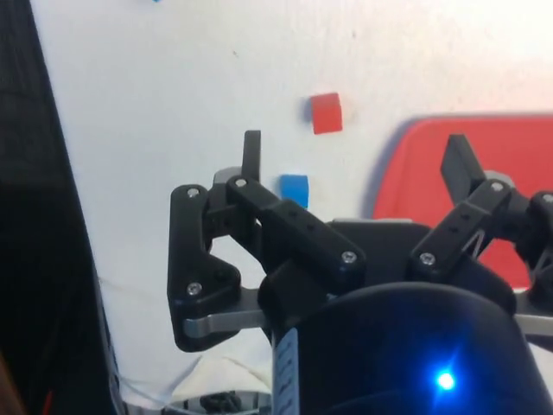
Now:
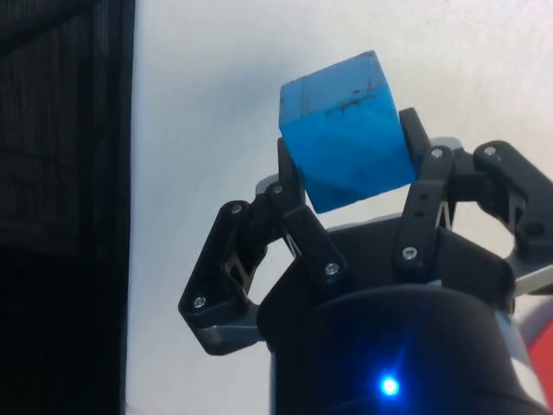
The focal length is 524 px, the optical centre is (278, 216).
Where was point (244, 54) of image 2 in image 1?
out of view
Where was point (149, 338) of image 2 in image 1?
[98, 207]
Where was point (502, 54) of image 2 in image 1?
out of view
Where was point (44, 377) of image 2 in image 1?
[55, 290]
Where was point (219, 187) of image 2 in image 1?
[116, 68]
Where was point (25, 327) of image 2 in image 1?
[31, 251]
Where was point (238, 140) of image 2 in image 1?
[120, 26]
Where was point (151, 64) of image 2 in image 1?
out of view
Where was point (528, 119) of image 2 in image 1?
out of view
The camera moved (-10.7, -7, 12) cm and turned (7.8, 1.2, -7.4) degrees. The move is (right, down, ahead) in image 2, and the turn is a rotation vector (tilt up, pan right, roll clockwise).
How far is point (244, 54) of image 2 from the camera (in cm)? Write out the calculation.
Same point in image 1: out of view, so can't triangulate
Depth ≈ 35.2 cm
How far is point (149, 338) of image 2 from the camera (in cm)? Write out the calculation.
Same point in image 1: (98, 207)
Lens distortion: small
Corrected for the turn = (98, 207) rotated by (-7.8, -1.2, 7.4) degrees = (83, 254)
Parallax in y = 254 - 338 = -84 px
Pixels from centre = 254 - 216 = 38 px
Depth = (focal length * move down - pixels from centre * move ahead) / parallax = (524 * (-7) - 38 * 12) / (-84) = (-3668 - 456) / (-84) = -4124 / (-84) = 49.1 cm
